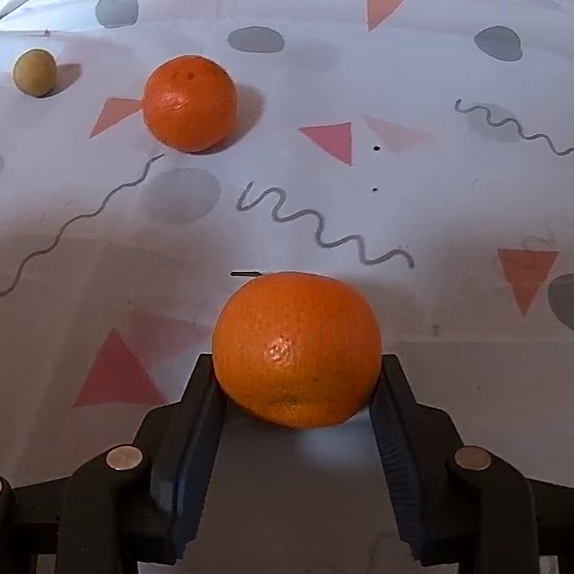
(1) Judging by the photo, is the small tan round fruit at (x=33, y=68) more to the left or more to the right than the orange at (x=296, y=341)?
Solution: Left
(2) To get the orange at (x=296, y=341) over to the small tan round fruit at (x=33, y=68), would it have to move closer to the camera or farther from the camera?
Solution: Farther
(3) Looking at the picture, is the small tan round fruit at (x=33, y=68) down or up from the orange at (x=296, y=341)? Just say which.
Solution: Up
(4) Does the width of the orange at (x=296, y=341) exceed 2 centimeters? Yes or no?
Solution: Yes
